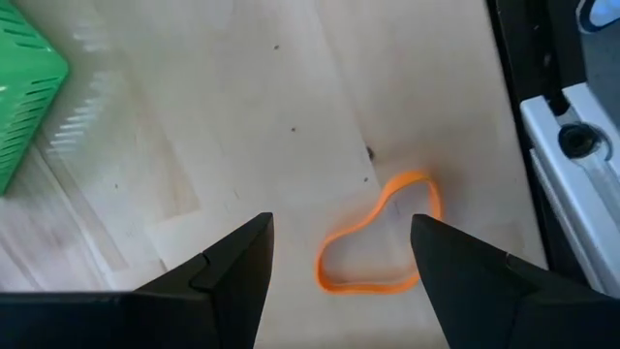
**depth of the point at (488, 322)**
6.6 centimeters

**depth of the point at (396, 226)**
13.6 centimeters

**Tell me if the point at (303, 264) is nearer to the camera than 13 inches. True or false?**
true

